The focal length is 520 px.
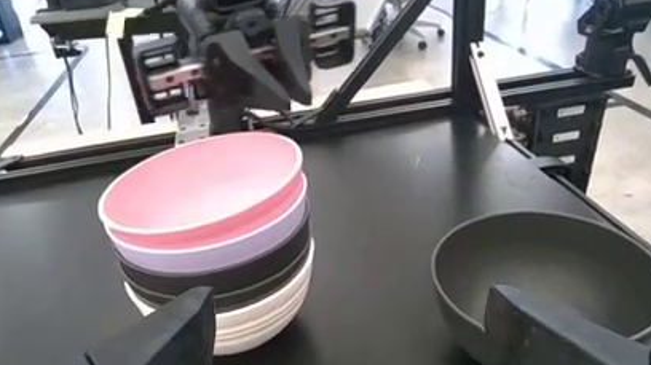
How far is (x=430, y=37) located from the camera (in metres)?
3.629

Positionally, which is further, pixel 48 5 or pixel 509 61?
pixel 509 61

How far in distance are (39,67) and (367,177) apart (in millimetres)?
5136

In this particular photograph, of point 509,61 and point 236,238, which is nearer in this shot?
point 236,238

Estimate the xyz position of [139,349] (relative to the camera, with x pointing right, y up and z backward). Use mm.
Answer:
(-27, -24, -73)

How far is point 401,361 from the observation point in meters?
0.384

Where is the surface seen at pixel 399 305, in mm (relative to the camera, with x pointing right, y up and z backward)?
(63, -106, -439)

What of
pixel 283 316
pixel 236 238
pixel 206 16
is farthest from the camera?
pixel 206 16

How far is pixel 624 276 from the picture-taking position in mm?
362

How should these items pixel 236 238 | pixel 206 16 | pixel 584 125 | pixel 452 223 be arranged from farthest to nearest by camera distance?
pixel 584 125 → pixel 452 223 → pixel 206 16 → pixel 236 238

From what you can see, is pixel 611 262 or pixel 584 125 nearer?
pixel 611 262

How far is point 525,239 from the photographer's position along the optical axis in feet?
1.362

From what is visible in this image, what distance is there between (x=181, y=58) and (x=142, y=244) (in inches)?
6.17

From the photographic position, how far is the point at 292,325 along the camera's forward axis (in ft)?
1.405

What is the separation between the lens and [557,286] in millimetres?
405

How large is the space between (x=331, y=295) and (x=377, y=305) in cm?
4.4

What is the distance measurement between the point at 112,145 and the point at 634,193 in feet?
7.101

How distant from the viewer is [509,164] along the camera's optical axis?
25.38 inches

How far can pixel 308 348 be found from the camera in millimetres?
404

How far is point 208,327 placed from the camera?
0.095m

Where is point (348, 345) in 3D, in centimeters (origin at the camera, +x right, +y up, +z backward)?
(1.8, -13.0, -40.4)

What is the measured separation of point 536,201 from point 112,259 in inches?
18.14

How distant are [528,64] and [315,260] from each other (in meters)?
3.089
